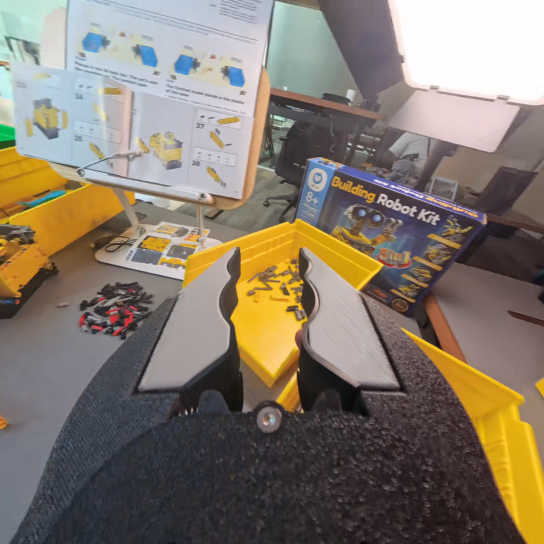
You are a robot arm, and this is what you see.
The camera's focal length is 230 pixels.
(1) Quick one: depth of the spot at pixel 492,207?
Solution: 153.8 centimetres.
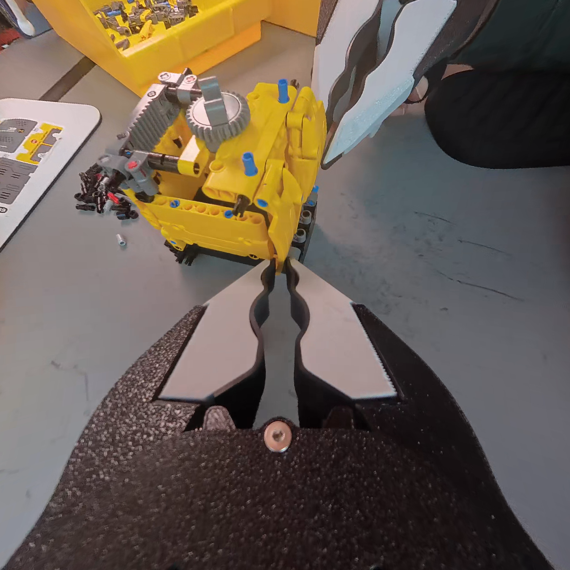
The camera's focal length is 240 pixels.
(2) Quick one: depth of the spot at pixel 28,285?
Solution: 19.9 centimetres.
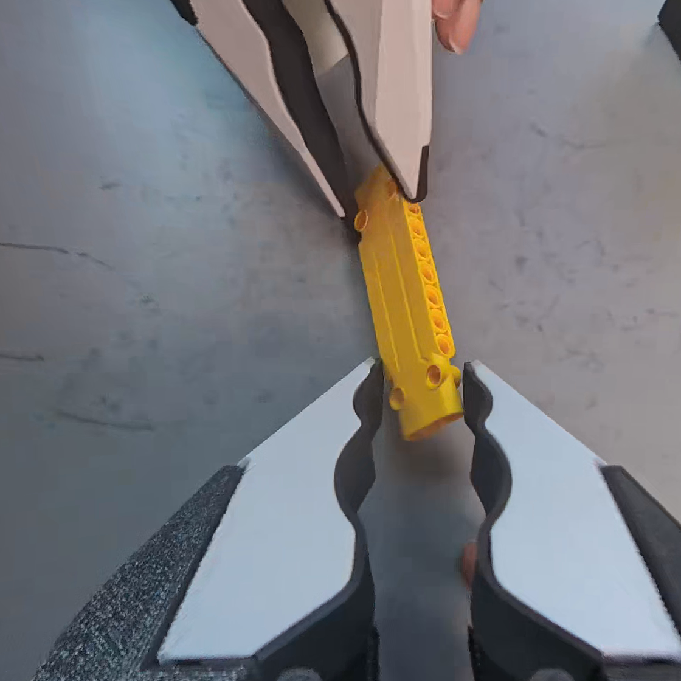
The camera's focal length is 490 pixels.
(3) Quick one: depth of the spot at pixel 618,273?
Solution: 16.6 centimetres.
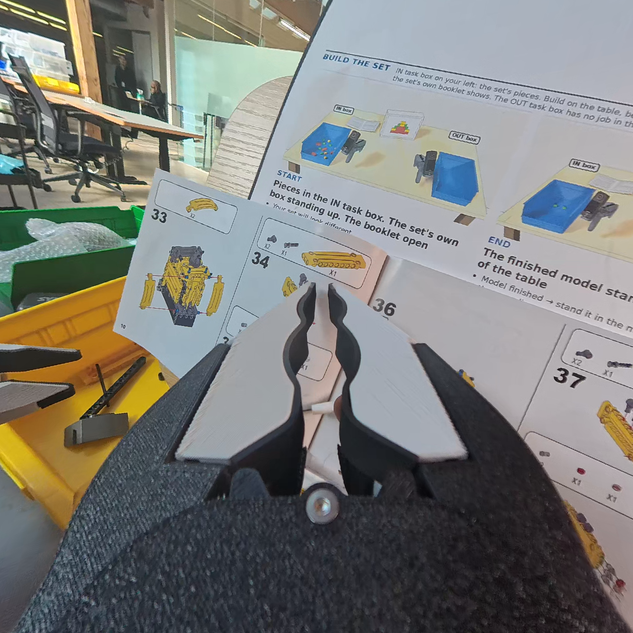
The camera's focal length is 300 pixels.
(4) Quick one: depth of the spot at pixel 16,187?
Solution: 270.9 centimetres.
